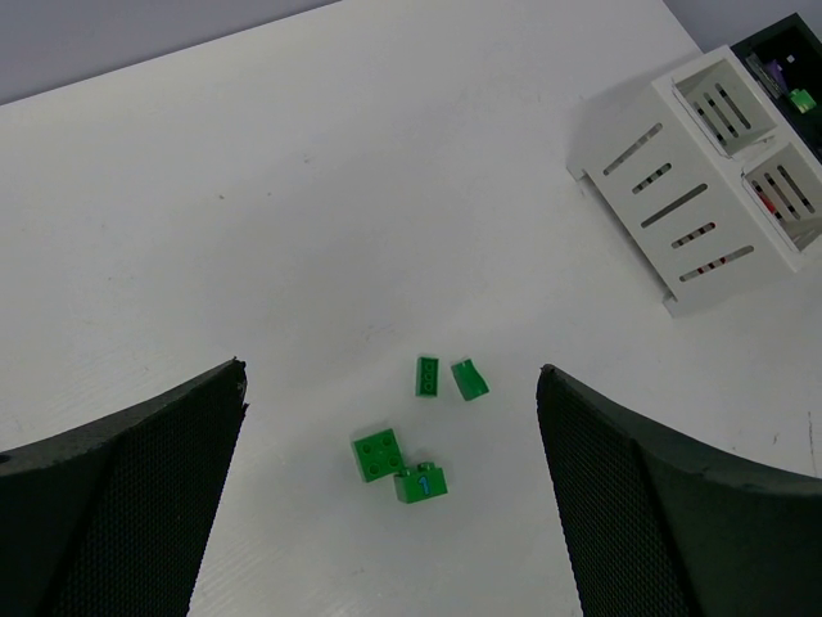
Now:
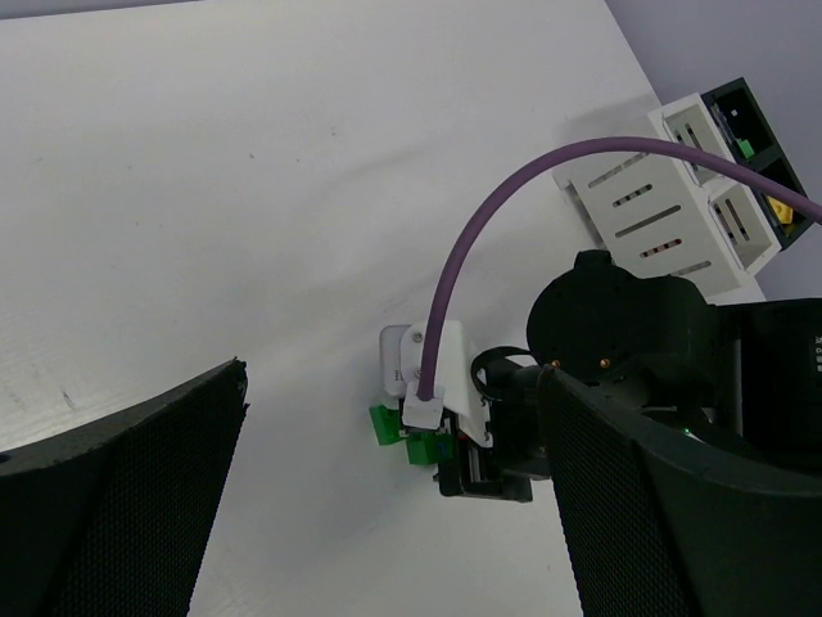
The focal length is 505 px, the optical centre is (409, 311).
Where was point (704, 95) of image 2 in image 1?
[736, 46]
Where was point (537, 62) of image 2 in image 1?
[543, 44]
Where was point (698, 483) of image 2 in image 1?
on the gripper
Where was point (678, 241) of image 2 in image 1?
[712, 224]
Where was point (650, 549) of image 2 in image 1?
on the gripper
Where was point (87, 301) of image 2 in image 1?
[66, 358]
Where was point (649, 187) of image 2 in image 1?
[668, 165]
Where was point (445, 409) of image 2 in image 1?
moved
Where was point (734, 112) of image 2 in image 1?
[790, 58]
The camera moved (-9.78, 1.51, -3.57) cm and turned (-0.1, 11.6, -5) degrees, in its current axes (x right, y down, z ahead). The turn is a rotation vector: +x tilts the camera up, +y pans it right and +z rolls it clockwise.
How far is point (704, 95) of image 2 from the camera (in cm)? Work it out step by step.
Match in image 1: (736, 46)
Lens distortion: small
Corrected for the turn = (736, 46) rotated by (0.1, -11.6, 5) degrees = (625, 94)
Disparity in x = 625 − 704 = -79 px
Pixels from centre = 625 − 409 = 216 px
Depth = (focal length × move right − pixels from centre × move ahead) ÷ disparity = (505 × (-9.78) − 216 × (-3.57)) ÷ (-79) = (-4938.9 − (-771.12)) ÷ (-79) = -4167.78 ÷ (-79) = 52.8 cm
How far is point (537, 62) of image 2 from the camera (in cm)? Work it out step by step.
Match in image 1: (543, 44)
Lens distortion: small
Corrected for the turn = (543, 44) rotated by (0.1, -11.6, 5) degrees = (460, 60)
Disparity in x = 460 − 537 = -77 px
Pixels from centre = 460 − 409 = 51 px
Depth = (focal length × move right − pixels from centre × move ahead) ÷ disparity = (505 × (-9.78) − 51 × (-3.57)) ÷ (-77) = (-4938.9 − (-182.07)) ÷ (-77) = -4756.83 ÷ (-77) = 61.8 cm
